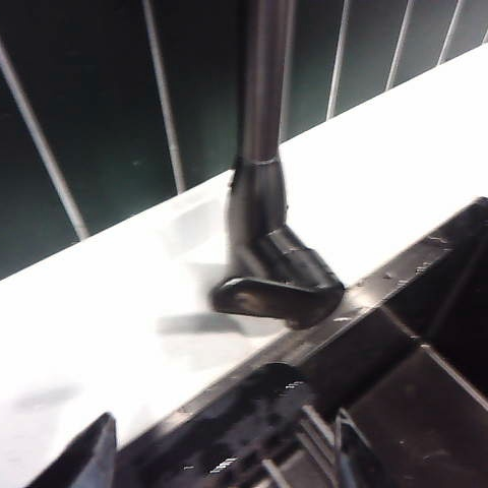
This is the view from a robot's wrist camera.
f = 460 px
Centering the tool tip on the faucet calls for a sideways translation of 0.024 metres right.
